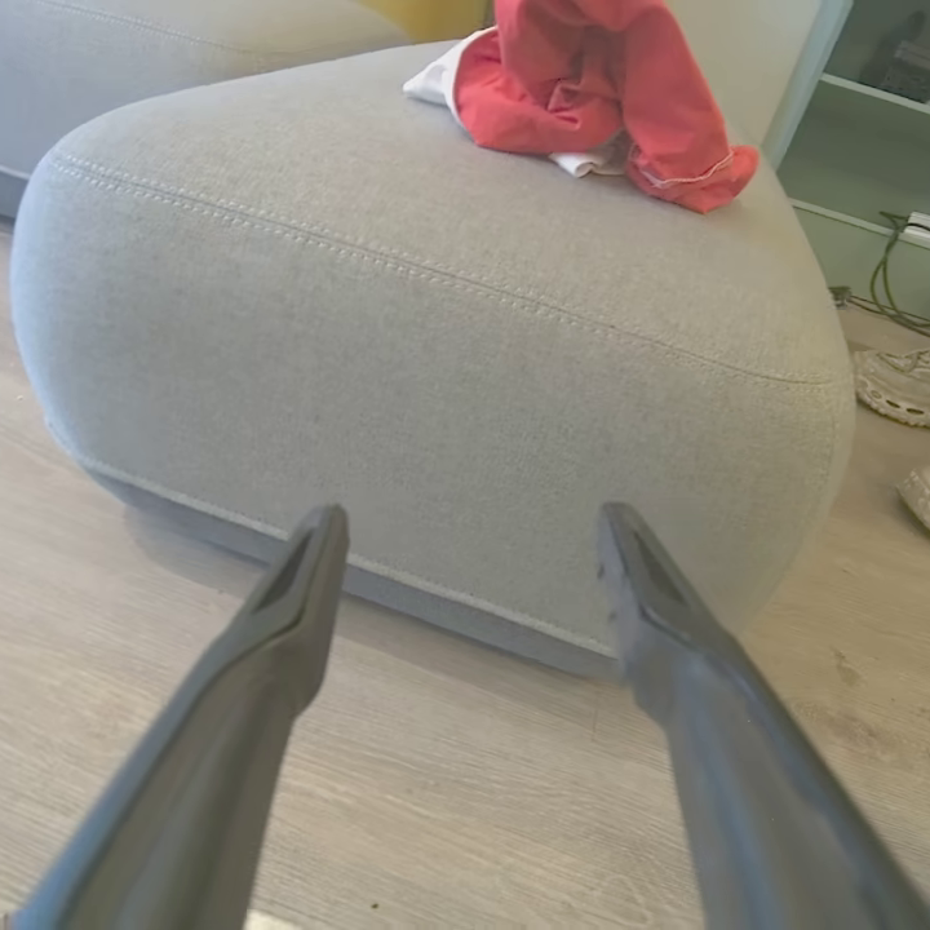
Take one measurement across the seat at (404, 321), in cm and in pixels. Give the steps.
Physical size: about 53.7 cm
Edge pixels: (29, 182), (840, 483)
Size in the image = sqrt((840 - 29)^2 + (483 - 182)^2) = 865 px
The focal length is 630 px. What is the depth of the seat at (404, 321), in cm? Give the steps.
Depth = focal length * physical size / size in the image = 630 * 53.7 / 865 = 39.1 cm
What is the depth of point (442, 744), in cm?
50.0
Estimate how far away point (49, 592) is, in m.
0.531
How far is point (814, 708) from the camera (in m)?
0.606
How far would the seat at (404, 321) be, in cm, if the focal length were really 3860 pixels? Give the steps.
Depth = focal length * physical size / size in the image = 3860 * 53.7 / 865 = 239.6 cm
